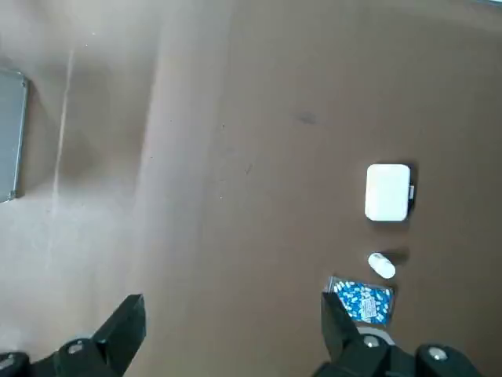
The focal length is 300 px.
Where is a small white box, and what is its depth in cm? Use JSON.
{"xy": [387, 180], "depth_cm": 56.8}
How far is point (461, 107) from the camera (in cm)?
58.1
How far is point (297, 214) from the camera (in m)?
0.61
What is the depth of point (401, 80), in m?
0.58
